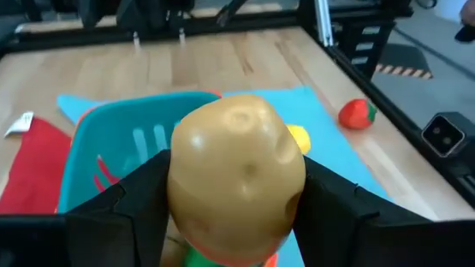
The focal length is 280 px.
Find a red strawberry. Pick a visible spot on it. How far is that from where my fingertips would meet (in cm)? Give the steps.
Where the fingertips would meet: at (229, 164), depth ≈ 11.0 cm
Red strawberry: at (358, 112), depth ≈ 38.6 cm
Forward = object depth - fingertip depth = 38.6 - 11.0 = 27.6 cm
Right of the fingertips ≈ 20.6 cm
Down from the fingertips ≈ -2.4 cm
Total distance = √(forward² + right² + down²) = √(27.6² + 20.6² + (-2.4)²) = 34.5 cm
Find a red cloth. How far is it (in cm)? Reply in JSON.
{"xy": [28, 198], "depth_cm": 32.9}
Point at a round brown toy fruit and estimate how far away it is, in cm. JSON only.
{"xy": [236, 180], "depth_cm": 7.2}
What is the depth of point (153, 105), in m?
0.335
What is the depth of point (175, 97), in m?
0.331
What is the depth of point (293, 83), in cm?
50.1
